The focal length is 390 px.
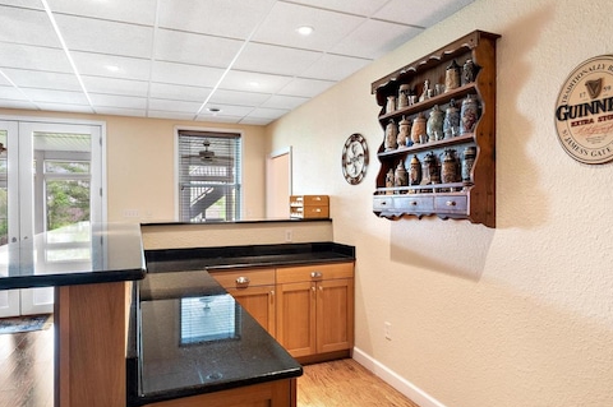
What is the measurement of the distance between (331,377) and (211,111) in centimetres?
329

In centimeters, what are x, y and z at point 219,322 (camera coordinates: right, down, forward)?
(-36, 48, 158)

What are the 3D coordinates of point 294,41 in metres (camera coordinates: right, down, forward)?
(-0.09, -1.13, 2.69)

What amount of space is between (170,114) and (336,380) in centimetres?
364

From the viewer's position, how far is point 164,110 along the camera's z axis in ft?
15.2

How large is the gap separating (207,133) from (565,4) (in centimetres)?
449

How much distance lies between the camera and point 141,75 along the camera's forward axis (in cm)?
336

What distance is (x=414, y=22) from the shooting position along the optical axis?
243 centimetres

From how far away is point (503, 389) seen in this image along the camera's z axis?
202 centimetres

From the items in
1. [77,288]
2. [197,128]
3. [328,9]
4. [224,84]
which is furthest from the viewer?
[197,128]

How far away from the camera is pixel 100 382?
849 millimetres

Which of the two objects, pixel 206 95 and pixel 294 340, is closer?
pixel 294 340

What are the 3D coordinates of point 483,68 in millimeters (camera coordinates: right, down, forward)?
(920, -706, 2032)

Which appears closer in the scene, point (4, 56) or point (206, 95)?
point (4, 56)

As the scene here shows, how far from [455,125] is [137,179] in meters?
4.17

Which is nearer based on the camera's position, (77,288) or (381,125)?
(77,288)

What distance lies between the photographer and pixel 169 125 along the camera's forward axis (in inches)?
204

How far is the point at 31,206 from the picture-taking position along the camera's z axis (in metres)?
4.62

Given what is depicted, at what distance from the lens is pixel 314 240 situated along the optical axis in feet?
12.3

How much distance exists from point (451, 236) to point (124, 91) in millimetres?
3318

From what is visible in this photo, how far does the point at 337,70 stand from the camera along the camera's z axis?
3.29m

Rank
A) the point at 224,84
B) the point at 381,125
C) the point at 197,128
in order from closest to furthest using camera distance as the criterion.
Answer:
the point at 381,125, the point at 224,84, the point at 197,128

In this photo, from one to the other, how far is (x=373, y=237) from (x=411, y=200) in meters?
0.76
